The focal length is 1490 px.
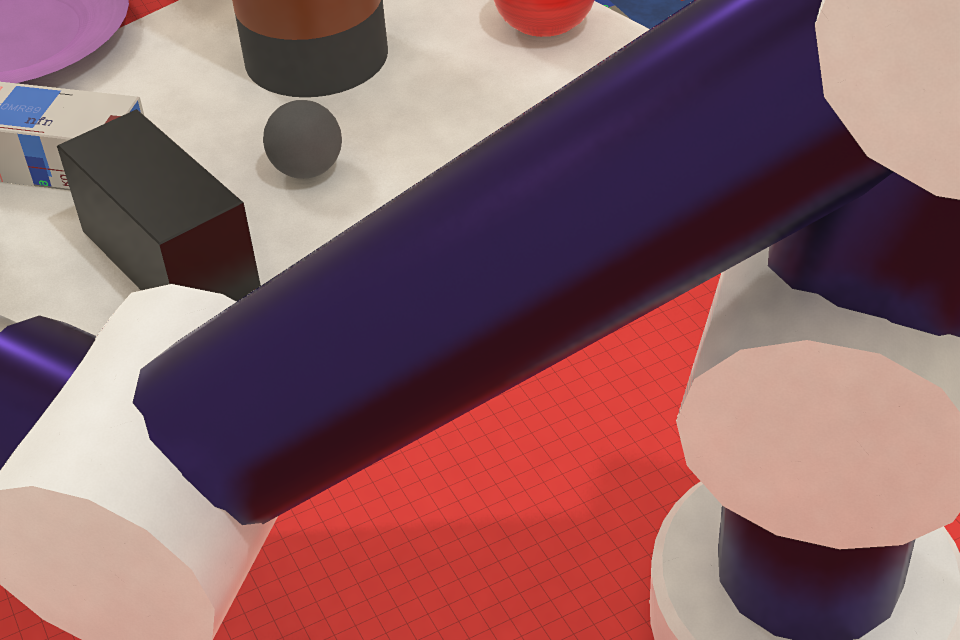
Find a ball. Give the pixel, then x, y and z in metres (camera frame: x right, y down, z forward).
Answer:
[302,139], at (-0.094, -0.096, 0.792)

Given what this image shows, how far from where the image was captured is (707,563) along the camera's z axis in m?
0.578

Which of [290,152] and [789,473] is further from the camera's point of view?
[290,152]

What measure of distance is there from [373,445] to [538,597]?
0.165 meters

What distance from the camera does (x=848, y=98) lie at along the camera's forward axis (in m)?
0.369

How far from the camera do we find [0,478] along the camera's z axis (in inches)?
19.39

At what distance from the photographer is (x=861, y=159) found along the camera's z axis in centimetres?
38.8

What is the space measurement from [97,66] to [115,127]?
0.543ft

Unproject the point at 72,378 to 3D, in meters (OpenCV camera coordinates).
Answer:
(-0.144, 0.021, 0.525)

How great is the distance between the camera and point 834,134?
15.03 inches

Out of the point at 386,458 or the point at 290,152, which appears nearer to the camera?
the point at 386,458

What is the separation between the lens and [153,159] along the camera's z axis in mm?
745

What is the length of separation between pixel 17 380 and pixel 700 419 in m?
0.243

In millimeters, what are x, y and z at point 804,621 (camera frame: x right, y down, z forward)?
(118, 110, 541)

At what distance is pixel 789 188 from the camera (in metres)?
0.394

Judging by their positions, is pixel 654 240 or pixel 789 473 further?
pixel 789 473

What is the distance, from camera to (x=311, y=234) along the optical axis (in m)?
0.787

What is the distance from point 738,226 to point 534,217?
0.057 m
